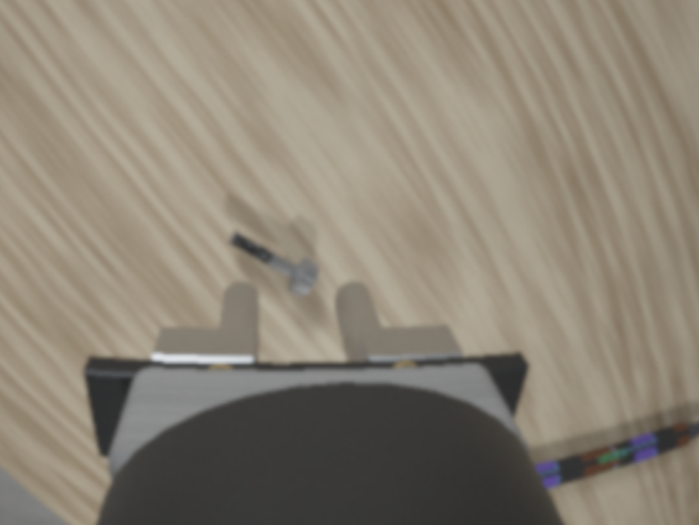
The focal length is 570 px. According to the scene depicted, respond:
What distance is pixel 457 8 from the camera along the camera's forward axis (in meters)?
0.185

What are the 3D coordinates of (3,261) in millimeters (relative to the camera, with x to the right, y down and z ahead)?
(-140, 3, 203)

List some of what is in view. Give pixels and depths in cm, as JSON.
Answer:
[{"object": "marker", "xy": [623, 454], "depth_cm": 27.8}, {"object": "bolt", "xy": [298, 271], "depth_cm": 20.9}]

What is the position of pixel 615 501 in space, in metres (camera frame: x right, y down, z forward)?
(0.170, 0.152, 0.316)

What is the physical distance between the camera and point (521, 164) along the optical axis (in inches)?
8.39

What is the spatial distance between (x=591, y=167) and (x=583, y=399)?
12.1 cm

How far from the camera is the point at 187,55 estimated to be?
0.180m

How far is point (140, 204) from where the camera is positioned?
200 mm

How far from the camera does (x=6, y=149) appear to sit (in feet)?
0.604

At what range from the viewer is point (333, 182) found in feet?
0.676

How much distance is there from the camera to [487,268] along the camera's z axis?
0.230m

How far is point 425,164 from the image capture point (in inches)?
8.19
